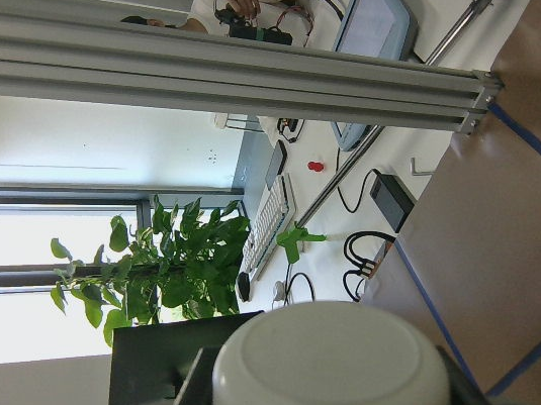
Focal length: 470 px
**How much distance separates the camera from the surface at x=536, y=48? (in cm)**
About 45.0 centimetres

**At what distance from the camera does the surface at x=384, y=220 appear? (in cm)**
About 82.4 centimetres

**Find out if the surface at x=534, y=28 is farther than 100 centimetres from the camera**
No

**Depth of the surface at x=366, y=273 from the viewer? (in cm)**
About 82.2 centimetres

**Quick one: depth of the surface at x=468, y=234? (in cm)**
About 53.7 centimetres

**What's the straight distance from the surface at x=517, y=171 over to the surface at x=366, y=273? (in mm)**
About 391 millimetres

